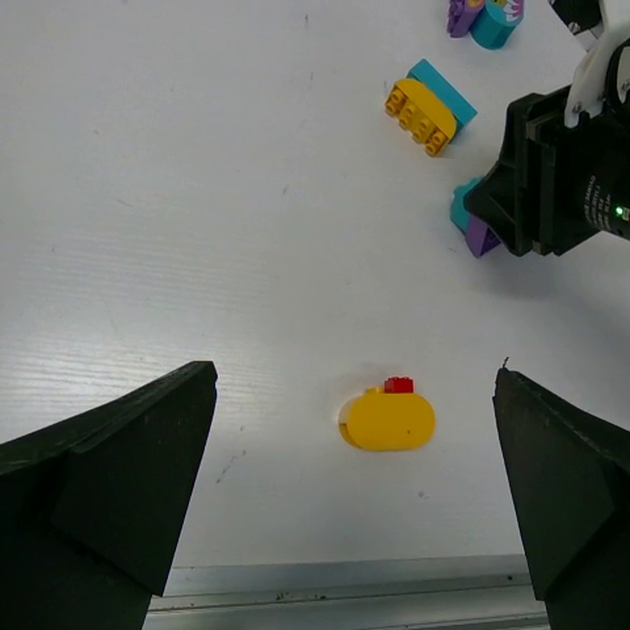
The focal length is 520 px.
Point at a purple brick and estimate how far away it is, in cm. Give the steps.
Location: (482, 239)
Endpoints: (467, 224), (488, 250)
Apparent size = sqrt((488 - 467)^2 + (250 - 224)^2) = 33 px
Actual size: about 2.8 cm
Depth = focal length * actual size / apparent size = 520 * 2.8 / 33 = 44.1 cm
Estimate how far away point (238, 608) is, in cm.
33.9
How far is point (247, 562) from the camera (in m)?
0.34
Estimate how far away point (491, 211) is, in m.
0.37
